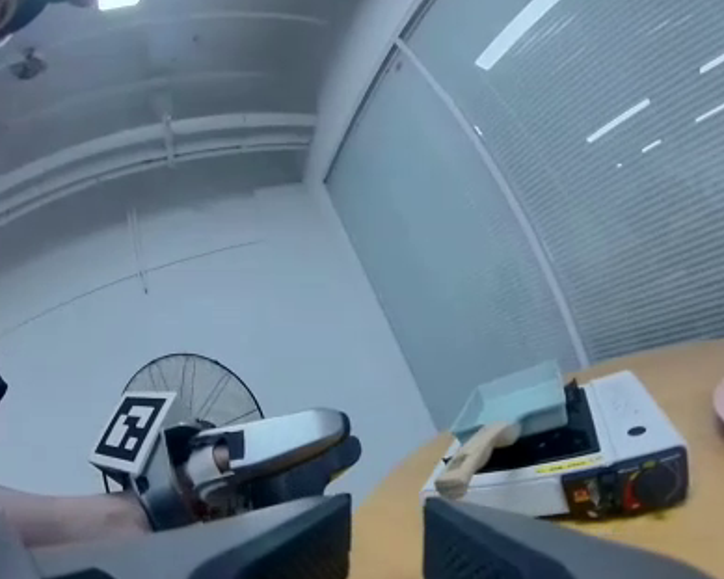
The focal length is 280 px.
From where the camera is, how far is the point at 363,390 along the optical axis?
1.660 m

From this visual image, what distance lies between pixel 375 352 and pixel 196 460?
1672mm

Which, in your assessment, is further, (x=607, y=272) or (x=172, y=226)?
(x=172, y=226)

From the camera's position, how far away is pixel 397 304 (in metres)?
1.722

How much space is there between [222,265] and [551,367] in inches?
76.10

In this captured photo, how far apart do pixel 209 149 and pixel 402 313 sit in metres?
1.702

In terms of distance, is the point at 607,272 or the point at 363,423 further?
the point at 363,423

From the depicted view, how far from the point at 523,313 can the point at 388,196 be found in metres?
0.966

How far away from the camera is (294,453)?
14.2 centimetres

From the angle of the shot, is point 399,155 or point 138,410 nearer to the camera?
point 138,410

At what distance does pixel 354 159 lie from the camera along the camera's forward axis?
5.798 ft

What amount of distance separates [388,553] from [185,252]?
2069 mm

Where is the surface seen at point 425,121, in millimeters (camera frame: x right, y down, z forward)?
(274, -790, 1250)

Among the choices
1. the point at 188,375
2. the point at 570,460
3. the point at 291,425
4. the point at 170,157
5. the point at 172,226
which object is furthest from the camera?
the point at 172,226

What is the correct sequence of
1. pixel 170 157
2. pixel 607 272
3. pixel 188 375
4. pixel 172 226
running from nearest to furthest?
1. pixel 607 272
2. pixel 188 375
3. pixel 170 157
4. pixel 172 226

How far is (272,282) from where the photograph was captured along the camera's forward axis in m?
1.864

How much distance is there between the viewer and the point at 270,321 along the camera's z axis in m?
1.740

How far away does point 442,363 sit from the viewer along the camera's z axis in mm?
1488

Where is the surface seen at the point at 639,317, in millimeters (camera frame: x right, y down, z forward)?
(867, 39, 649)

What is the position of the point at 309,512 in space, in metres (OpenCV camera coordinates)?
(-0.020, 0.074, 0.076)

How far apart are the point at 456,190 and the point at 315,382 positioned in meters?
1.284

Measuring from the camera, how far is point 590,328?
79.4cm

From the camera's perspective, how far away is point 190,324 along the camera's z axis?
1.611m
